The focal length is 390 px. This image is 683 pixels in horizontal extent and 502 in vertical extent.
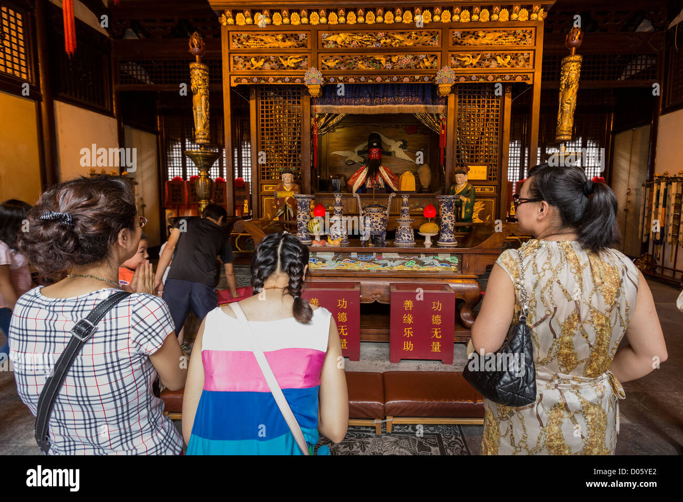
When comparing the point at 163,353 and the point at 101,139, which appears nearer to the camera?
the point at 163,353

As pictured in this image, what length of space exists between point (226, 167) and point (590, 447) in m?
5.55

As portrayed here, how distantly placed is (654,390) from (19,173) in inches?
293

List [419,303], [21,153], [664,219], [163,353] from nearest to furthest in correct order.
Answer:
[163,353] → [419,303] → [21,153] → [664,219]

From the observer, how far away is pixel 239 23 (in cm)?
543

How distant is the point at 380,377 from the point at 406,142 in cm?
647

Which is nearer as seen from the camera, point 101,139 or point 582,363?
point 582,363

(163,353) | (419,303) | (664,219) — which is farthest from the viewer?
(664,219)

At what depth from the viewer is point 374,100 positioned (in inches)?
247

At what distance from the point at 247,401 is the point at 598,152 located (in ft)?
32.9

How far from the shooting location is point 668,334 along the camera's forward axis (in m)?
3.97

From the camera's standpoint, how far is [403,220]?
156 inches

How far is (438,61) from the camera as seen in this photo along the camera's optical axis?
5.46 metres

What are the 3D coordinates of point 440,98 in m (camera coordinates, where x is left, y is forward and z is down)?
(-1.58, 6.18, -2.43)

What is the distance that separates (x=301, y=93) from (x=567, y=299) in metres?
5.77

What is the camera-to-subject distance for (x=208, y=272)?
300 centimetres

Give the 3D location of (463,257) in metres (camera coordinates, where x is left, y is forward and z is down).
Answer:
(-1.14, 3.65, 0.06)

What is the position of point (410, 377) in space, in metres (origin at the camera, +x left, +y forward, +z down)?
(-0.41, 2.33, 0.76)

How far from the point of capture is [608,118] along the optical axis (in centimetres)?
844

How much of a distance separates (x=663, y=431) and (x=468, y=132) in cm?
493

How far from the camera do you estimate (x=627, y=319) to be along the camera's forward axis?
1.12m

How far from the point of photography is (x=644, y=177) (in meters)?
7.68
